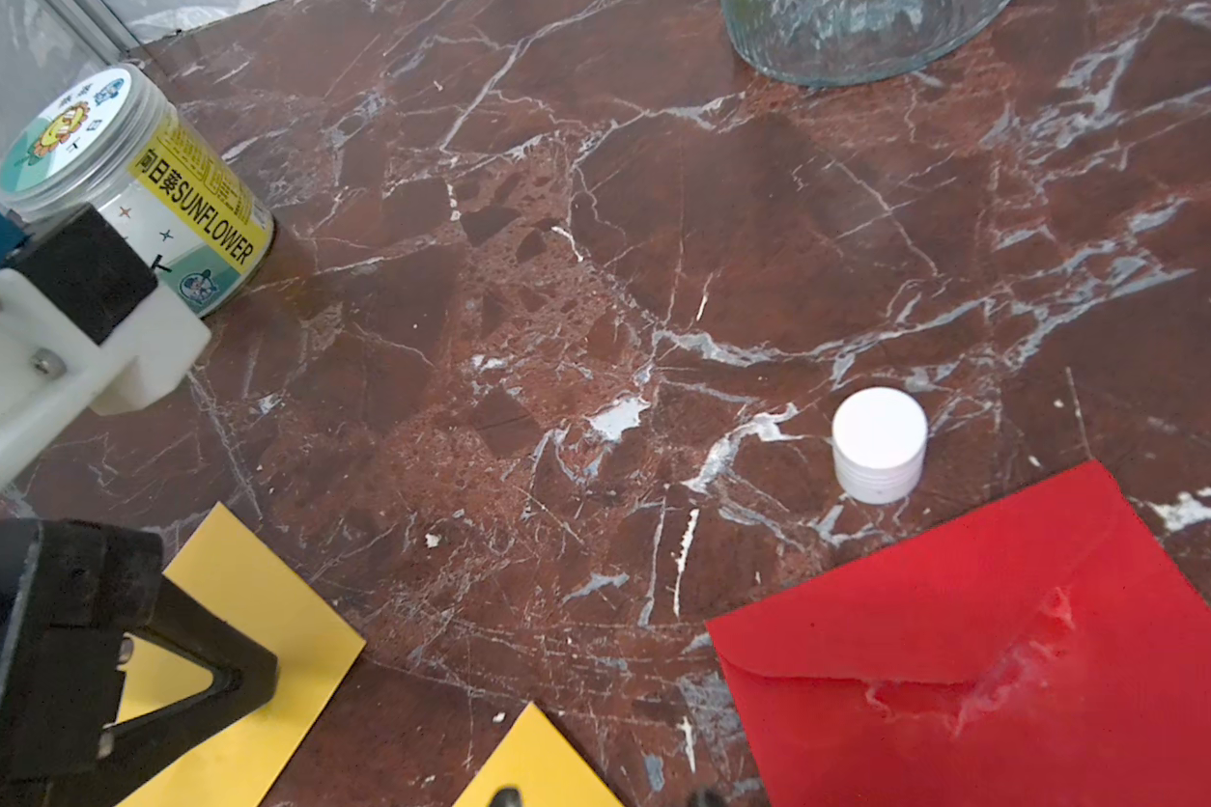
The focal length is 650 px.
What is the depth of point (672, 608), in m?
0.194
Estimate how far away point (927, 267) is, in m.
0.218
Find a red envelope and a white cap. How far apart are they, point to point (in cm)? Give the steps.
Red envelope: pixel (1051, 765), depth ≈ 14.5 cm
White cap: pixel (878, 441), depth ≈ 17.4 cm
Gap across the image ≈ 7.3 cm
Depth gap = 17.4 − 14.5 = 2.9 cm
Distance = √(gap across the image² + depth gap²) = √(7.3² + 2.9²) = 7.9 cm
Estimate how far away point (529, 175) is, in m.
0.311
